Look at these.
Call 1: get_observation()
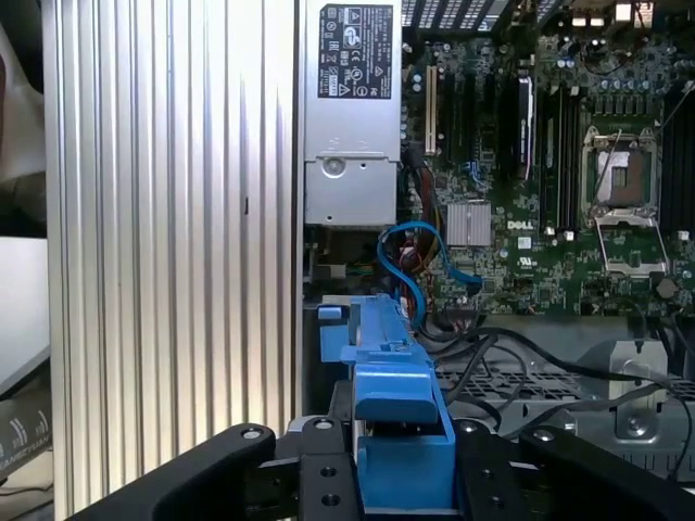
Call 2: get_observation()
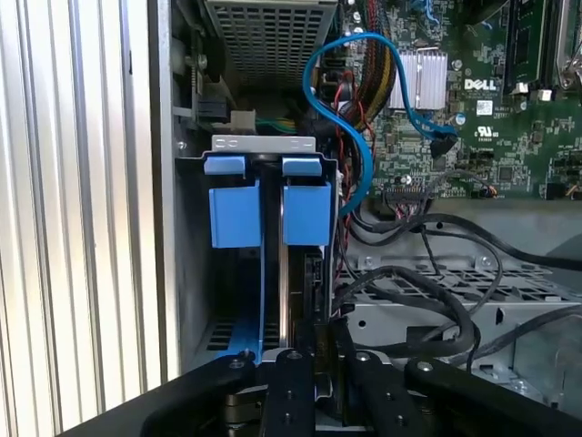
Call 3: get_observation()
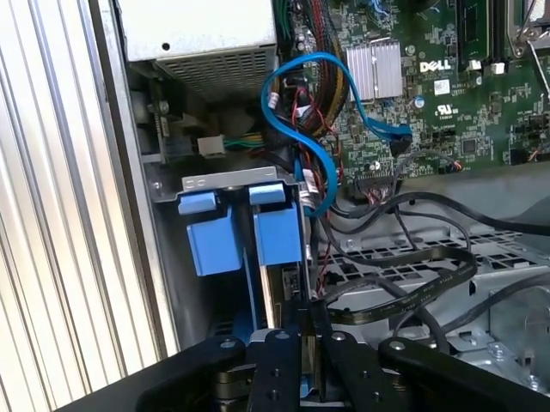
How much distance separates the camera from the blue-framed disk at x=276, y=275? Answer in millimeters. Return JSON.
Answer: {"answer_mm": 176}
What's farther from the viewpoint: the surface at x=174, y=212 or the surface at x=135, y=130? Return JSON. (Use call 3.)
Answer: {"answer": "surface at x=174, y=212"}
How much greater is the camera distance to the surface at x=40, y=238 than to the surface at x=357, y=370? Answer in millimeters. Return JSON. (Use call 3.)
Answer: {"answer_mm": 226}
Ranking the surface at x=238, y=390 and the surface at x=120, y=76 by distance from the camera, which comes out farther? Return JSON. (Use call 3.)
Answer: {"answer": "surface at x=120, y=76"}
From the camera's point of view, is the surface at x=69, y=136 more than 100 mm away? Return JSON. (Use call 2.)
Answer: {"answer": true}
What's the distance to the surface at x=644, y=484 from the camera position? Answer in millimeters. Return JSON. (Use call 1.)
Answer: {"answer_mm": 83}
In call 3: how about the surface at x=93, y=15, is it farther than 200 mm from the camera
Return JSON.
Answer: {"answer": false}
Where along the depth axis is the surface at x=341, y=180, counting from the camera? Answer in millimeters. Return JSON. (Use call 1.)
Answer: {"answer_mm": 297}
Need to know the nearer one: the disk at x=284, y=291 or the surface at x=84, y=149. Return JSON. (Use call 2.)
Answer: {"answer": "disk at x=284, y=291"}
